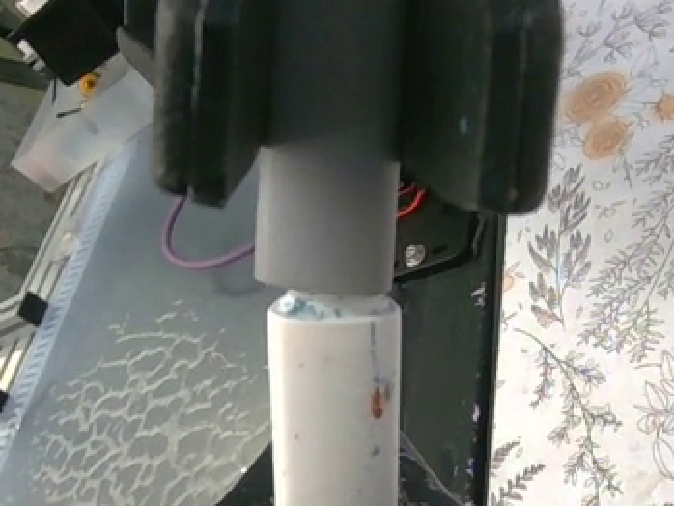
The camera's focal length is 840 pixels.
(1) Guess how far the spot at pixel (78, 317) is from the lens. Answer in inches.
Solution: 30.6 in
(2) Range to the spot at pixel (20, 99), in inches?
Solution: 101.5 in
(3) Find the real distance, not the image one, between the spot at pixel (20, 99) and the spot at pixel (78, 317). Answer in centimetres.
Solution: 200.6 cm
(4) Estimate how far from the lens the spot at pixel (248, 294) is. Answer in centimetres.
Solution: 61.8 cm
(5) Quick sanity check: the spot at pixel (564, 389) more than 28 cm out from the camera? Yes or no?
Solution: Yes
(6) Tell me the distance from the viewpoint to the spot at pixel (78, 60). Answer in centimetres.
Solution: 94.3 cm
